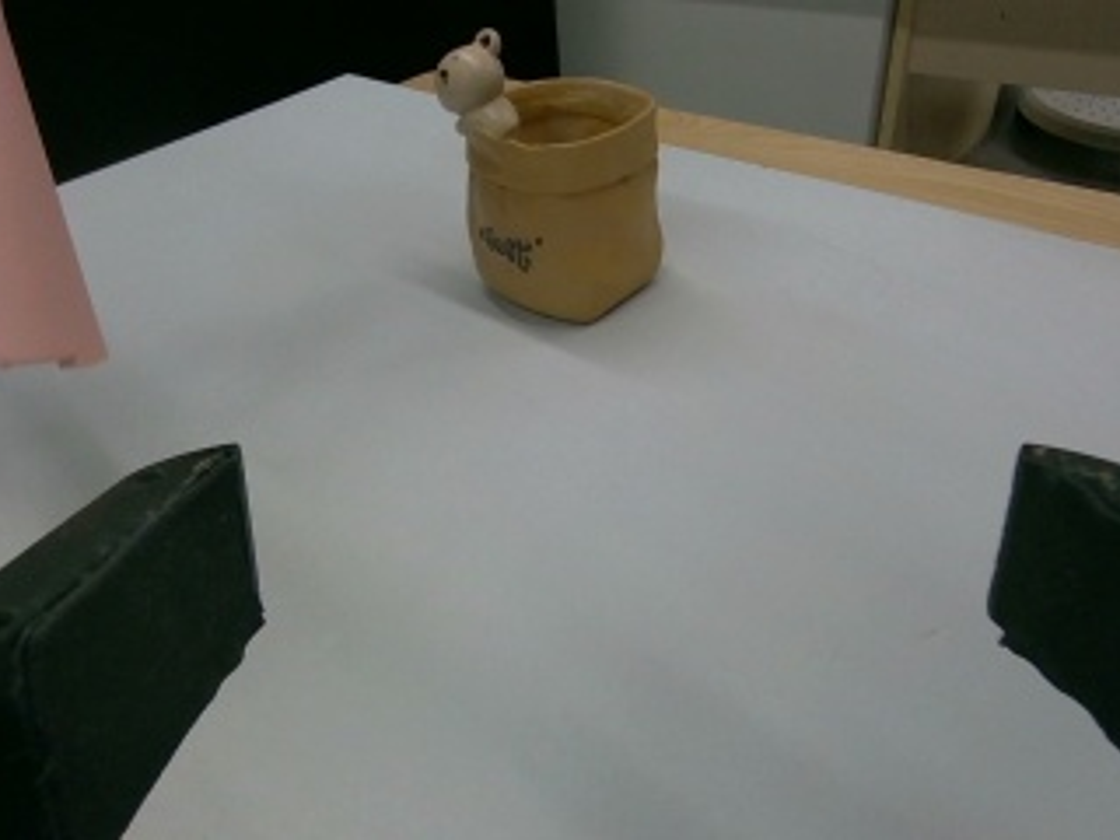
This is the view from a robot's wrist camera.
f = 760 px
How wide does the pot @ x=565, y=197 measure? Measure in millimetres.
roughly 75mm
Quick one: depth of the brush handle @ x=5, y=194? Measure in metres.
roughly 0.195m
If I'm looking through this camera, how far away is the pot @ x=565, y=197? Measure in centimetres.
roughly 28.0cm
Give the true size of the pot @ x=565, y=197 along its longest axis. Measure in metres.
roughly 0.105m
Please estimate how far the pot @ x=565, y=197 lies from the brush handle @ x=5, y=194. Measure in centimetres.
roughly 17.1cm
